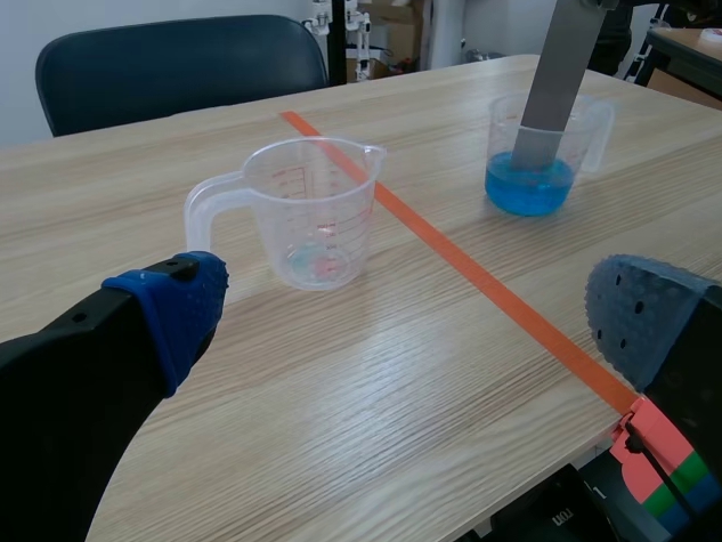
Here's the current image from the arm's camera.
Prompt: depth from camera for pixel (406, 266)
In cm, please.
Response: Close to 35.6 cm.

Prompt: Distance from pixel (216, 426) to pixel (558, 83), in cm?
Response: Somewhere around 36.1 cm.

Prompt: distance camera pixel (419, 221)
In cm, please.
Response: Approximately 40.6 cm.

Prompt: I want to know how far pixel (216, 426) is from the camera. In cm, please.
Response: I'd estimate 24.5 cm.

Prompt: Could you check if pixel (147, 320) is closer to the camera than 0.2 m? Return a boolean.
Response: true

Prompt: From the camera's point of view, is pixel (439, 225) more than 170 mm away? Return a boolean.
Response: true

